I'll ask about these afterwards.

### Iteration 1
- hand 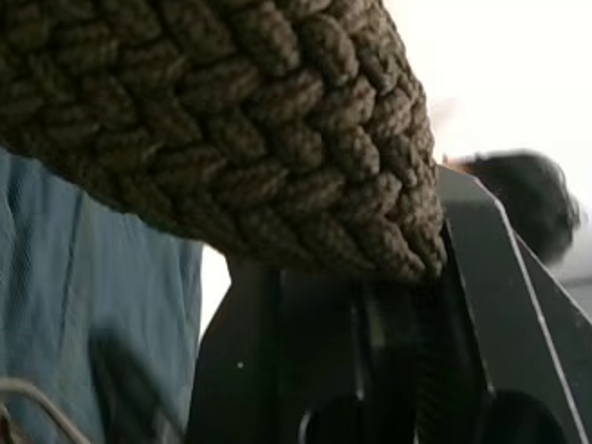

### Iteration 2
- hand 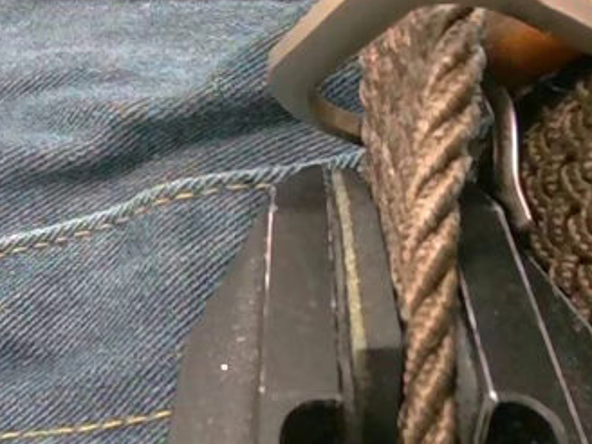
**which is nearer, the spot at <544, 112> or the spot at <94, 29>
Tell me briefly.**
The spot at <544, 112> is nearer.

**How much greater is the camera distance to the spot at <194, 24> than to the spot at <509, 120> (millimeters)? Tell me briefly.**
The spot at <194, 24> is farther by 65mm.

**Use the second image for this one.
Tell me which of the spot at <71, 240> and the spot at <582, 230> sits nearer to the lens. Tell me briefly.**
The spot at <582, 230>.

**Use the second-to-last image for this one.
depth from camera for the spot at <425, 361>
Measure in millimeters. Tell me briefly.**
About 66mm from the camera.

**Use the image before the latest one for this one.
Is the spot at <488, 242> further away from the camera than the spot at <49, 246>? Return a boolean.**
false

